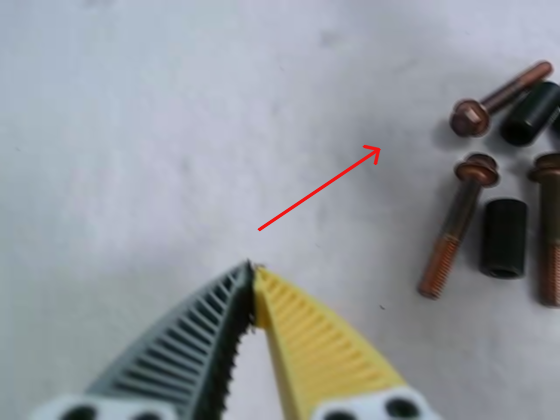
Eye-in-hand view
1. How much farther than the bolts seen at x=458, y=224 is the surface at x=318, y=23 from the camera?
around 6.0 centimetres
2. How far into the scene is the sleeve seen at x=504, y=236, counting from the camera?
around 17.9 centimetres
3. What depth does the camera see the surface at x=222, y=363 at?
around 9.2 centimetres
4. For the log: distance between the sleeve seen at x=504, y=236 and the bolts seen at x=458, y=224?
around 1.9 centimetres
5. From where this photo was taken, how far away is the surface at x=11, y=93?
around 22.6 centimetres
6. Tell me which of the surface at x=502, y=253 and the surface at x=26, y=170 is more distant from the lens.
the surface at x=26, y=170
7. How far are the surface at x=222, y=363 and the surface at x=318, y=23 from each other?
around 21.7 centimetres
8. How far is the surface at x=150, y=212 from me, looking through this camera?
around 19.8 centimetres
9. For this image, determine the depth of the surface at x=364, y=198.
around 20.0 centimetres
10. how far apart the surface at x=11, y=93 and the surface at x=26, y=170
around 5.4 centimetres
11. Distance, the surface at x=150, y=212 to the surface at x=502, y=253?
around 16.6 centimetres
